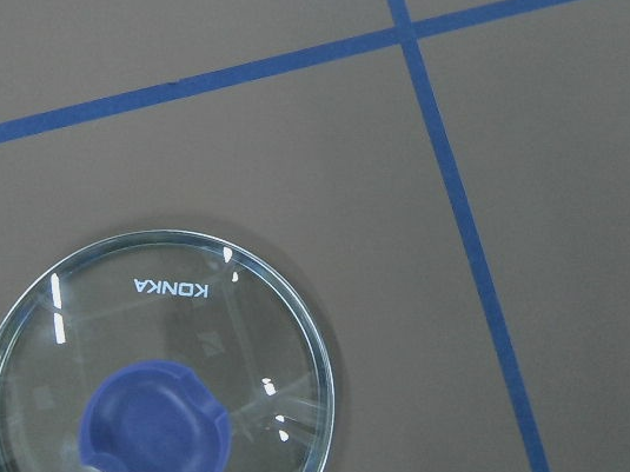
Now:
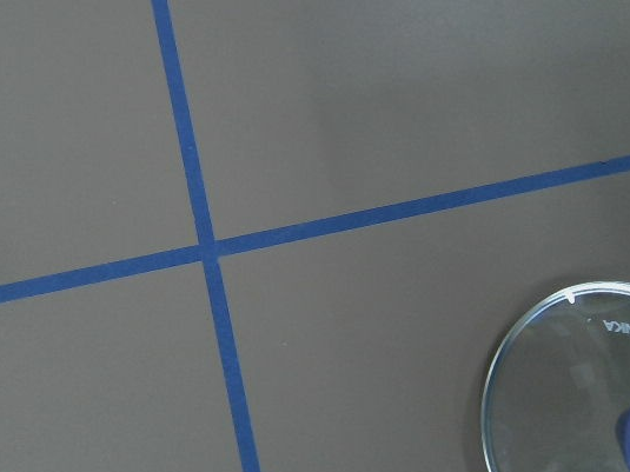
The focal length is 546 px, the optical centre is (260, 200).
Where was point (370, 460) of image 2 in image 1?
out of view
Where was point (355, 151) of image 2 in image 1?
out of view
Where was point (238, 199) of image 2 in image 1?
out of view
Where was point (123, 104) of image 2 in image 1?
out of view
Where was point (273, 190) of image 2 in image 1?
out of view
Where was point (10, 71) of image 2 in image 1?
out of view
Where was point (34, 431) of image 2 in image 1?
out of view
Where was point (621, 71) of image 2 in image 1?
out of view
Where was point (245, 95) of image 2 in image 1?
out of view
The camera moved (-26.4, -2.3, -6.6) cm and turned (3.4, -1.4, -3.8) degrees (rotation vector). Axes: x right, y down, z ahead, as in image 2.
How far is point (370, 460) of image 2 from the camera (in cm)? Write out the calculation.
In image 1: out of view, so can't triangulate
Depth ≈ 32.6 cm
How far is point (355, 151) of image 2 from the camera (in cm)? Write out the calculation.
In image 1: out of view, so can't triangulate
Depth ≈ 34.9 cm
